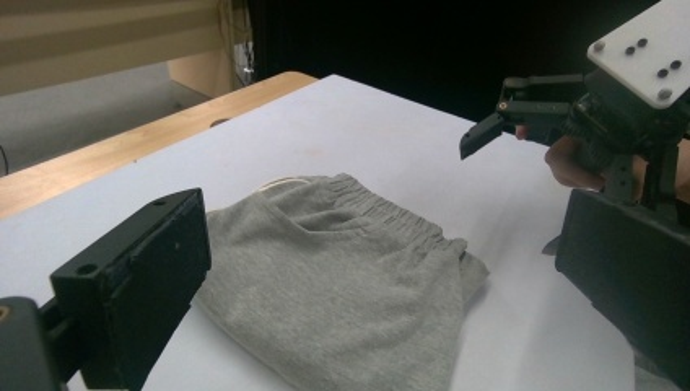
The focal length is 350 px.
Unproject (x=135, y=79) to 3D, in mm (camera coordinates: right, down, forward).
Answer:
(-1308, -729, 2192)

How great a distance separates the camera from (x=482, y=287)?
309 mm

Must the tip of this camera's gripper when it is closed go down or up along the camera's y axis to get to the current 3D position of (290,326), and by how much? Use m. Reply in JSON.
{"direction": "down", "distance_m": 0.084}

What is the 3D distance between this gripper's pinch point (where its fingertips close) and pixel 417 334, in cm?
16.5

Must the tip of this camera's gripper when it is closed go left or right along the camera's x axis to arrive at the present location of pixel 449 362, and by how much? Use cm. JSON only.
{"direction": "right", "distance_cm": 5.8}

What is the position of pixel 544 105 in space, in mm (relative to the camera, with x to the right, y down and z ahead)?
(148, -67, 261)

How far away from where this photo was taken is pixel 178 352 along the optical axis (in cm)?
24.0

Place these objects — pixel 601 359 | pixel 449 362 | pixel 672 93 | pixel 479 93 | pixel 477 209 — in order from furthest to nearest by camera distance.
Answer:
pixel 479 93, pixel 477 209, pixel 601 359, pixel 449 362, pixel 672 93

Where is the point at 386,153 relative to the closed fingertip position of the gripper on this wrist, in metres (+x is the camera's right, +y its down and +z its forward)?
(0.044, -0.057, 0.355)

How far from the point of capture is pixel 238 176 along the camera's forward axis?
15.70 inches

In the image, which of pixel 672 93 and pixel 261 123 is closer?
pixel 672 93

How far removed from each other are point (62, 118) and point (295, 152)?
1.94 m

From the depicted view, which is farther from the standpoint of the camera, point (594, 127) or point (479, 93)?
point (479, 93)

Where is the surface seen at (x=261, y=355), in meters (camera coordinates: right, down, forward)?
(-0.054, 0.103, 0.226)

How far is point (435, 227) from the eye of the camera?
0.32 metres

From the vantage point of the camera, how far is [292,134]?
1.582 ft

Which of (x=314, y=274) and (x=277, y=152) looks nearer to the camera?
(x=314, y=274)

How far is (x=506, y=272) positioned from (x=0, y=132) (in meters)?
2.21

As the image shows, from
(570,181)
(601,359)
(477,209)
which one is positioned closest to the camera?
(601,359)

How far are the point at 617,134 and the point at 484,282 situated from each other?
6.07 inches

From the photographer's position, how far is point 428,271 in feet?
0.87

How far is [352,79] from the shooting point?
1.32 meters

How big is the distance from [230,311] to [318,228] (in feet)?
0.31

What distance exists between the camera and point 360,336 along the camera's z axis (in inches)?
9.18

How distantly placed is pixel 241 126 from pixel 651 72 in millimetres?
429

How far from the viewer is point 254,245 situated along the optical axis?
27.9 centimetres

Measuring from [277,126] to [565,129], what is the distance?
1.162ft
